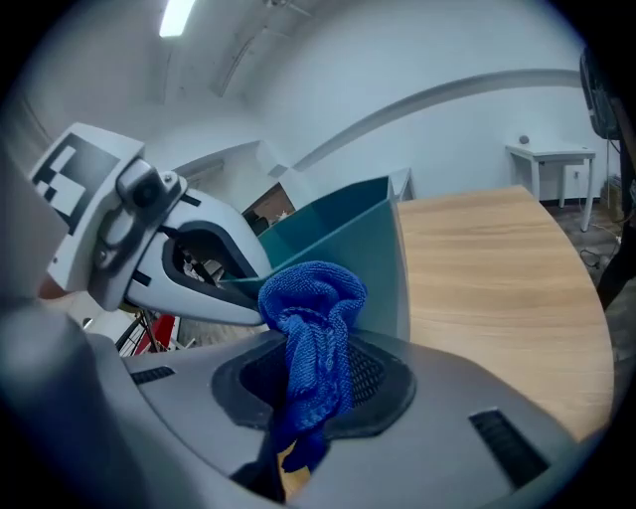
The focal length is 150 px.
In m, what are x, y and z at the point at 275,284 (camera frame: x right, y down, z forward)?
(-0.025, 0.021, 0.095)

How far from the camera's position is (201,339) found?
2.100 m

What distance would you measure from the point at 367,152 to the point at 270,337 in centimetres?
223.3

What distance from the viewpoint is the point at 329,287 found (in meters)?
0.094

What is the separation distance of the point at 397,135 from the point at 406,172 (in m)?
0.499

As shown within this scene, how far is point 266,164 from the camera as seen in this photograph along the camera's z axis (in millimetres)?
2362

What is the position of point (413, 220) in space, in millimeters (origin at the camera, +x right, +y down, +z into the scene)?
(426, -141, 572)

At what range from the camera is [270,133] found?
82.22 inches

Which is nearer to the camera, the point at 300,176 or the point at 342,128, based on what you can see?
the point at 342,128

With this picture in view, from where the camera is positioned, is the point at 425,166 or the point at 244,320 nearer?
the point at 244,320

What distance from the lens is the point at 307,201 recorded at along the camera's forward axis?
8.866 feet

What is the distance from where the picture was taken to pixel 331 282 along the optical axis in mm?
95

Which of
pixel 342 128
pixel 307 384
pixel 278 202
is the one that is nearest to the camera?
pixel 307 384

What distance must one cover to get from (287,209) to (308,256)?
3291mm

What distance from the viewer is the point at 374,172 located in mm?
1825

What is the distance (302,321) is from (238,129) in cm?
286.1

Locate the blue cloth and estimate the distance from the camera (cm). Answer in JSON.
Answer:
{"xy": [316, 299], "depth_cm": 9.5}

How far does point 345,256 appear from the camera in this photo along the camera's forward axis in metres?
0.109
